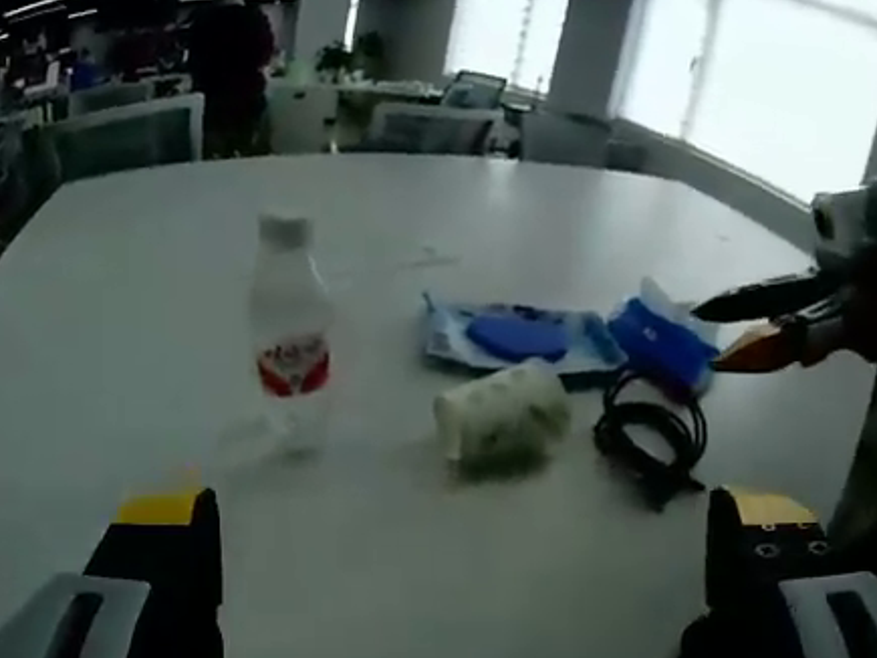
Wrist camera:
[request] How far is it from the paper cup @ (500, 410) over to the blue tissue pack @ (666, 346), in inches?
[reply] About 10 inches, straight-line.
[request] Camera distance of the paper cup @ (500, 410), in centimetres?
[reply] That's 29 centimetres.
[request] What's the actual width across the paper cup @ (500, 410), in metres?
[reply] 0.10 metres, roughly.
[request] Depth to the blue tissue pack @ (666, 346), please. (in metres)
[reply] I'd estimate 0.46 metres.
